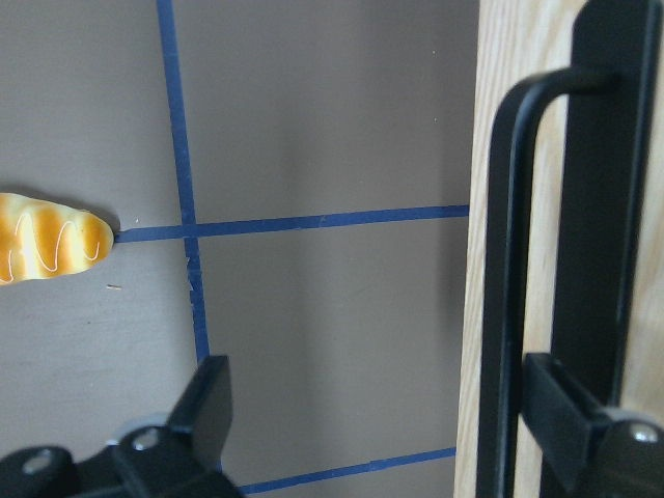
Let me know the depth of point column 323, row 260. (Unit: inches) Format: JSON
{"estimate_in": 15.3}
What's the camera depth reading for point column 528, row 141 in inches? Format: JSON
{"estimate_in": 5.0}
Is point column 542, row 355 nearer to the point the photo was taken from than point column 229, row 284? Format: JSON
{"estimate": true}
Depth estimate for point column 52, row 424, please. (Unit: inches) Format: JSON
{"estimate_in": 14.8}
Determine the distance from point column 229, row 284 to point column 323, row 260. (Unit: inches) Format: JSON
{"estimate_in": 3.0}
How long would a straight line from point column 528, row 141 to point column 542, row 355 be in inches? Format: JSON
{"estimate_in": 2.4}
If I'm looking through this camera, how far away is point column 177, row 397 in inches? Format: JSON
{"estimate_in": 15.5}
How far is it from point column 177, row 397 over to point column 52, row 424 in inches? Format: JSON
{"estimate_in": 3.8}
